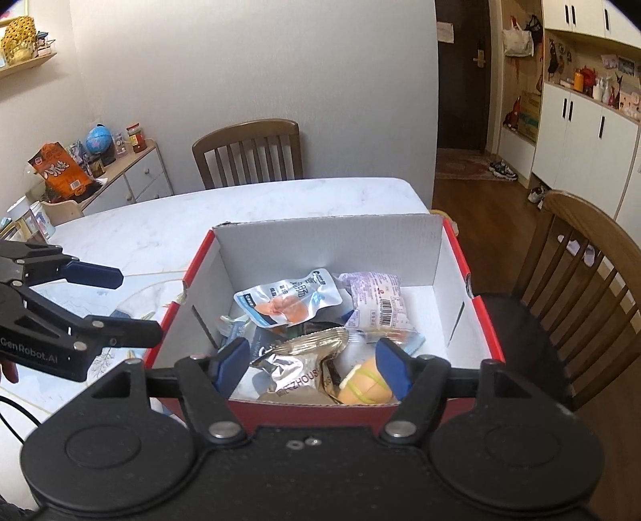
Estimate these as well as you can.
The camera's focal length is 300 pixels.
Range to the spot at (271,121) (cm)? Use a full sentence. The range from the camera to the spot at (271,121) is 108.2 centimeters.
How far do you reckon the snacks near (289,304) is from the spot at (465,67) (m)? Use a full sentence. The direct distance between the snacks near (289,304) and the spot at (465,67) works out to 2.983 meters.
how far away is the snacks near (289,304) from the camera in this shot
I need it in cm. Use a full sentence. The range from the camera to the snacks near (289,304) is 32.3 centimeters.
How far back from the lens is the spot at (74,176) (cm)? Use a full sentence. From where the picture was taken, the spot at (74,176) is about 71.1 centimeters away.
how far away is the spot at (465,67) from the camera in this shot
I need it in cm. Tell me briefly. The spot at (465,67) is at a depth of 203.0 centimeters.
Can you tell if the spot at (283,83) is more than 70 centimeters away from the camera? yes
